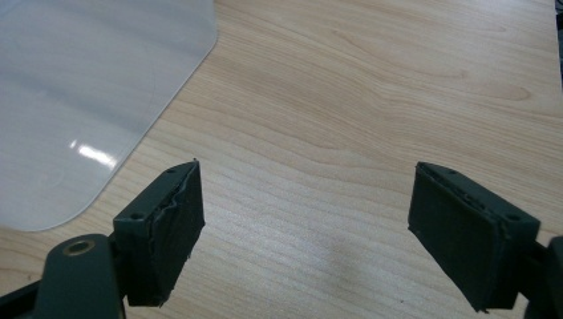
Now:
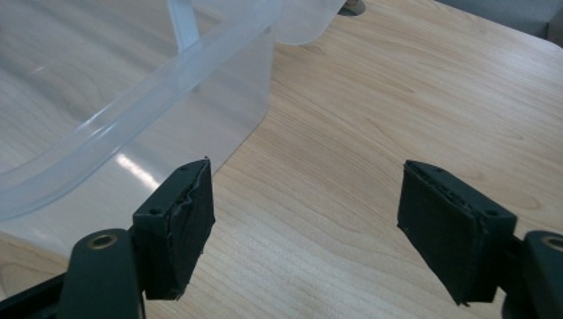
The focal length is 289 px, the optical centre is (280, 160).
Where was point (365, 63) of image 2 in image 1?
out of view
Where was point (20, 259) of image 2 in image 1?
out of view
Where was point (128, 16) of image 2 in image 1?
out of view
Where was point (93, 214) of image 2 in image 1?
[24, 174]
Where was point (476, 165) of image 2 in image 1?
[457, 63]
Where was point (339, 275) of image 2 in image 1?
[319, 196]
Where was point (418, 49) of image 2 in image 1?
out of view
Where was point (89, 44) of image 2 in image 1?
out of view
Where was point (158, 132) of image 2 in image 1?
[93, 76]
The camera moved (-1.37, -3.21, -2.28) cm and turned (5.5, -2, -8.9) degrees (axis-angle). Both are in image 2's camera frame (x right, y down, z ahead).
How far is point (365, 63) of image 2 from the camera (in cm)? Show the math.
Same point in image 1: out of view, so can't triangulate
Depth by eye: about 28.0 cm
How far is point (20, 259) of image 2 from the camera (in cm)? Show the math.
Same point in image 1: out of view, so can't triangulate
Depth by eye: about 15.9 cm
